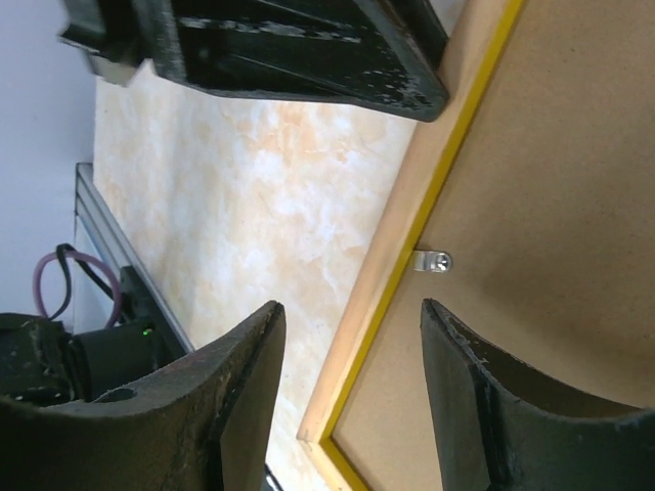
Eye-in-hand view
How far does pixel <471, 151> lie from the point of view of this shot, in millimeters? Return JSON.
Answer: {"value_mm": 146}
Which sits further from the lens, pixel <274, 203> or pixel <346, 81>? Return JSON.
Answer: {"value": "pixel <274, 203>"}
Depth to pixel <466, 281>, please. (in millimeters) Return JSON.
Answer: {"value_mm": 153}
How far back from the lens is pixel <523, 326>, in millimeters? Return JSON.
Answer: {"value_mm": 137}
